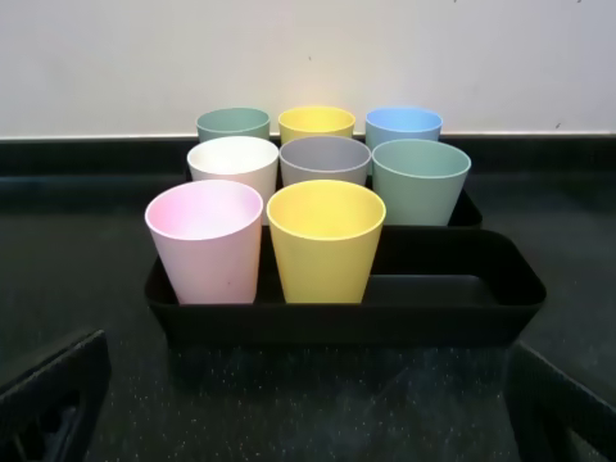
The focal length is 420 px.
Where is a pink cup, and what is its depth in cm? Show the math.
Location: (204, 213)
Edges: (204, 181), (204, 303)
Span in pixels = 303 − 181 = 122 px
Physical span ≈ 8.4 cm
Distance from the camera = focal length × physical span ÷ span in pixels = 420 × 8.4 ÷ 122 = 28.9 cm
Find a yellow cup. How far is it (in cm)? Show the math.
Location: (326, 212)
Edges: (326, 180), (326, 302)
Span in pixels = 302 − 180 = 122 px
Physical span ≈ 8.6 cm
Distance from the camera = focal length × physical span ÷ span in pixels = 420 × 8.6 ÷ 122 = 29.6 cm
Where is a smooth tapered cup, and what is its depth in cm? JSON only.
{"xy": [415, 159], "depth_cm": 36.1}
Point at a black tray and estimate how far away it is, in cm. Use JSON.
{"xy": [454, 293], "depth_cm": 32.4}
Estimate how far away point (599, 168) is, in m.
0.484
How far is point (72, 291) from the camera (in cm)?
33.9
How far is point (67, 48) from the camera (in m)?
0.436
